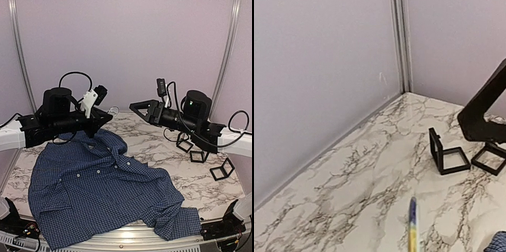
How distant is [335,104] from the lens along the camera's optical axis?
2.264 ft

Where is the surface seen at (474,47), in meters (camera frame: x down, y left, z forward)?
(-0.226, -0.260, 0.670)

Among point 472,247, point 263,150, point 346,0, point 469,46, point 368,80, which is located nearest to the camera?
point 472,247

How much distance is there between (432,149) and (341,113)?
11.04 inches

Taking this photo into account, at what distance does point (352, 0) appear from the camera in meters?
0.63

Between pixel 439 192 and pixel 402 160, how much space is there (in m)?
0.13

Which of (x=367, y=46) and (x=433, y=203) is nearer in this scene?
(x=433, y=203)

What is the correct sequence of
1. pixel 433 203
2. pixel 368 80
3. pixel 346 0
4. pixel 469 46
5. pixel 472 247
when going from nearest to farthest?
pixel 472 247
pixel 433 203
pixel 346 0
pixel 469 46
pixel 368 80

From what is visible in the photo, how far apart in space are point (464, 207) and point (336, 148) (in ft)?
1.18

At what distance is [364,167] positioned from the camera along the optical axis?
0.59 m

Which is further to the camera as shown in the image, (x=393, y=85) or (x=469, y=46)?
(x=393, y=85)

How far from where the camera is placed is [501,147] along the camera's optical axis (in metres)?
0.57

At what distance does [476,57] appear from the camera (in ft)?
2.23

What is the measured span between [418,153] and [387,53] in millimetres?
362

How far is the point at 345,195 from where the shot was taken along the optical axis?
527mm

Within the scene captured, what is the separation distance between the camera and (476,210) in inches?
17.22

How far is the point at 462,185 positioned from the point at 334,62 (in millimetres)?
432

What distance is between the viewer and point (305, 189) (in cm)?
56.0

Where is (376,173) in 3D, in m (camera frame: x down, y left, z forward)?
(0.105, 0.007, 0.567)

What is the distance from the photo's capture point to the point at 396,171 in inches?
22.04

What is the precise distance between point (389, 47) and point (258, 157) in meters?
0.51

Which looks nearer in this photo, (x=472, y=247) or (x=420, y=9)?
(x=472, y=247)

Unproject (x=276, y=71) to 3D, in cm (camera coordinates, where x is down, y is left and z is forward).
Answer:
(-12.2, 22.7, 52.7)
